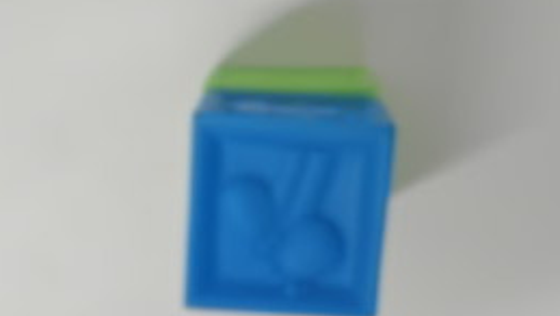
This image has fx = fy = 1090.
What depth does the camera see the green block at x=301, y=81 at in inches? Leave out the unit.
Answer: 13.8
